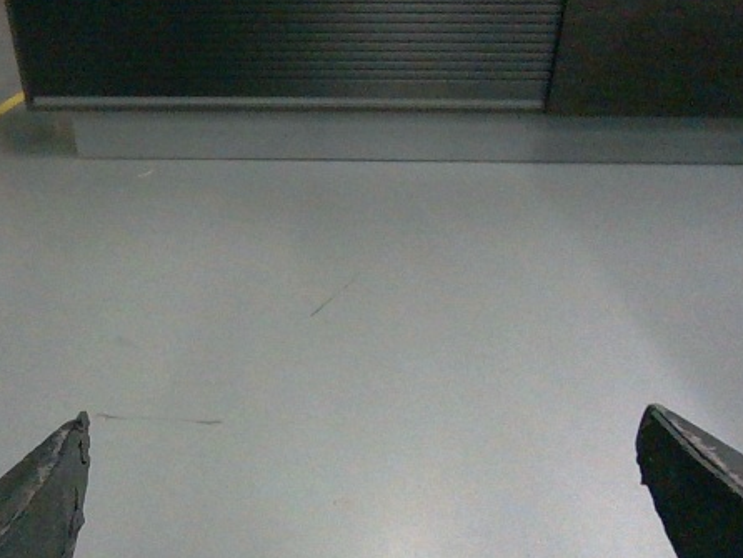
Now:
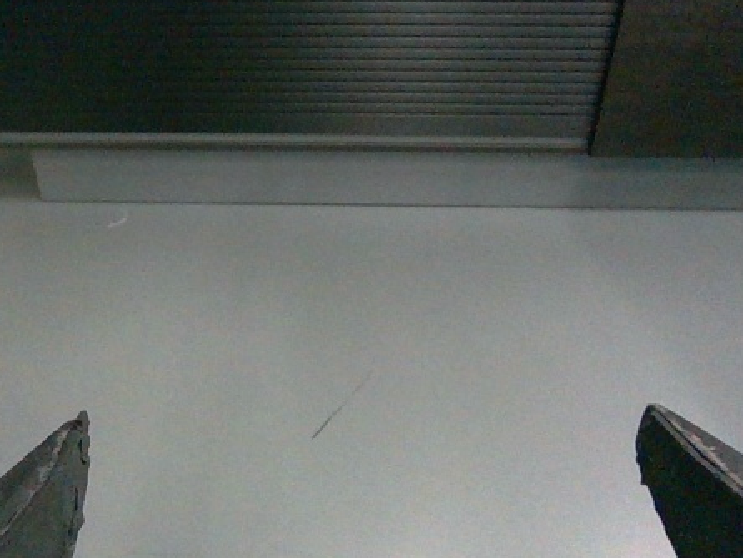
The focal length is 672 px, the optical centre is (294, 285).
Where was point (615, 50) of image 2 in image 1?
[565, 24]
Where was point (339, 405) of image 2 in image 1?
[336, 299]
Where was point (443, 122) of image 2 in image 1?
[423, 86]
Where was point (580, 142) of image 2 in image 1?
[537, 104]
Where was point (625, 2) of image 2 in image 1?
out of view
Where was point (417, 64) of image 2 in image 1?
[400, 36]
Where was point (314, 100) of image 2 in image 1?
[314, 68]
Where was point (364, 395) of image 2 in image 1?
[356, 292]
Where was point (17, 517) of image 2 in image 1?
on the gripper
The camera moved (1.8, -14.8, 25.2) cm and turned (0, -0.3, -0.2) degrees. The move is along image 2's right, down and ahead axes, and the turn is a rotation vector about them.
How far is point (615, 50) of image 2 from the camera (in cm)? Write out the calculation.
Match in image 1: (565, 24)
Lens distortion: small
With the camera's turn undone = (565, 24) rotated by (0, 0.3, 0.2) degrees = (570, 24)
Parallax in x = 570 − 615 = -45 px
Pixels from centre = 570 − 294 = 276 px
Depth = (focal length × move right − pixels from centre × move ahead) / parallax = (672 × 1.8 − 276 × 25.2) / (-45) = (1209.6 − 6955.2) / (-45) = -5745.6 / (-45) = 127.7 cm
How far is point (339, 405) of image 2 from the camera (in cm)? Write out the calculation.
Match in image 1: (336, 299)
Lens distortion: small
With the camera's turn undone = (336, 299) rotated by (0, 0.3, 0.2) degrees = (339, 299)
Parallax in y = 299 − 405 = -106 px
Pixels from centre = 299 − 285 = 14 px
Depth = (focal length × move down − pixels from centre × move ahead) / parallax = (672 × (-14.8) − 14 × 25.2) / (-106) = (-9945.6 − 352.8) / (-106) = -10298.4 / (-106) = 97.2 cm
